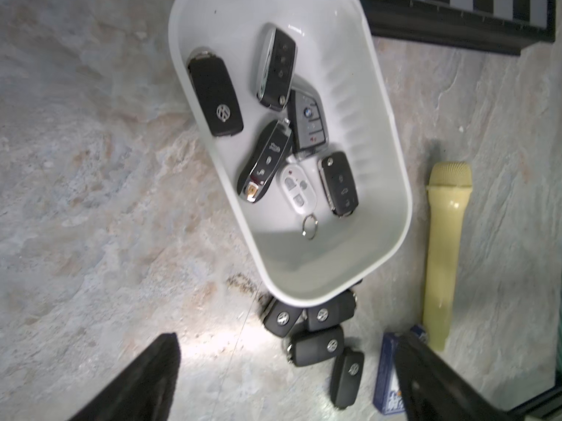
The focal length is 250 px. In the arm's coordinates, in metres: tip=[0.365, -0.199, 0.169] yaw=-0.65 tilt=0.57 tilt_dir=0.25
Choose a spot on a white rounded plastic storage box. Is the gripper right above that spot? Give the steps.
White rounded plastic storage box: at (223, 10)
Going straight down, the gripper lands at: (224, 252)
Gap right in the picture ≈ -0.003 m
Gap up in the picture ≈ 0.190 m
Picture right, in the arm's axes = (cos(yaw), sin(yaw)) = (cos(-0.65), sin(-0.65)) = (0.796, -0.605)
Picture up, in the arm's axes = (-sin(yaw), cos(yaw)) = (0.605, 0.796)
Move = gap right × picture right + gap up × picture up = -0.003 × (0.796, -0.605) + 0.190 × (0.605, 0.796) = (0.113, 0.153) m
Target = tip + move = (0.365, -0.199) + (0.113, 0.153) = (0.478, -0.046) m
Length of the move = √(0.113² + 0.153²) = 0.190 m
Lined up (within 0.02 m)? 0.190 ≥ 0.02, so no
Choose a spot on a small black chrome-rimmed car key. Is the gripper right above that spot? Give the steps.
Small black chrome-rimmed car key: at (272, 149)
Going straight down, the gripper lands at: (224, 252)
Gap right in the picture ≈ 0.042 m
Gap up in the picture ≈ 0.092 m
Picture right, in the arm's axes = (cos(yaw), sin(yaw)) = (cos(-0.65), sin(-0.65)) = (0.796, -0.605)
Picture up, in the arm's axes = (-sin(yaw), cos(yaw)) = (0.605, 0.796)
Move = gap right × picture right + gap up × picture up = 0.042 × (0.796, -0.605) + 0.092 × (0.605, 0.796) = (0.089, 0.048) m
Target = tip + move = (0.365, -0.199) + (0.089, 0.048) = (0.454, -0.151) m
Length of the move = √(0.089² + 0.048²) = 0.101 m
Lined up (within 0.02 m)? 0.101 ≥ 0.02, so no
